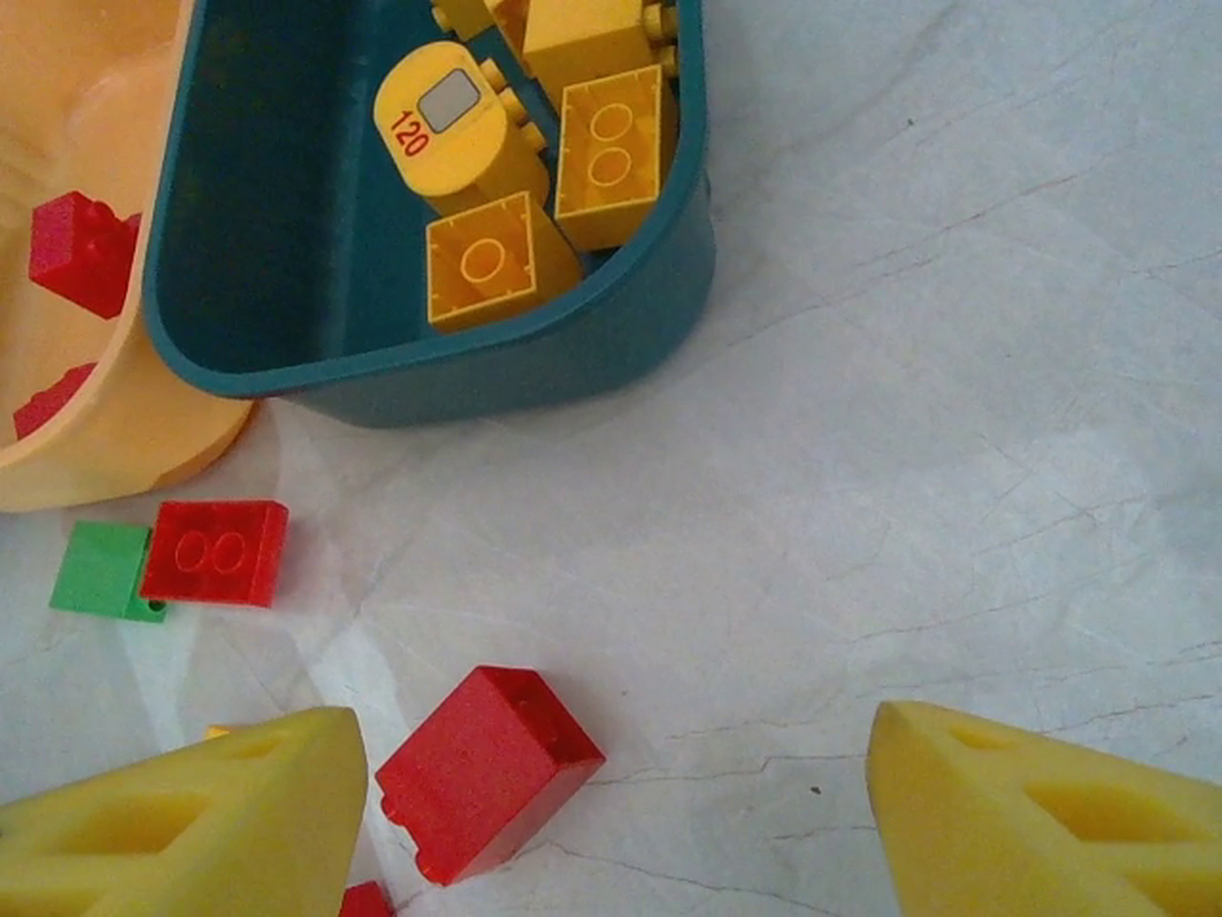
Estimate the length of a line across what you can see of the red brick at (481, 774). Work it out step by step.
Real size ≈ 4.9 cm
Edge pixels: (412, 844), (558, 698)
Size in the image = √((558 - 412)² + (844 - 698)²) = 206 px
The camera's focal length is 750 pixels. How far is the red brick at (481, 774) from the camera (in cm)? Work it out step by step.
Depth = focal length · real size / size in the image = 750 · 4.9 / 206 = 17.8 cm
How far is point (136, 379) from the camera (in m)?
0.216
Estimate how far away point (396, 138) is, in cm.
23.8
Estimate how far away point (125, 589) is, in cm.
25.0
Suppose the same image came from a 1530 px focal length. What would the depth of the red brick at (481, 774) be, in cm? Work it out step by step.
Depth = focal length · real size / size in the image = 1530 · 4.9 / 206 = 36.4 cm
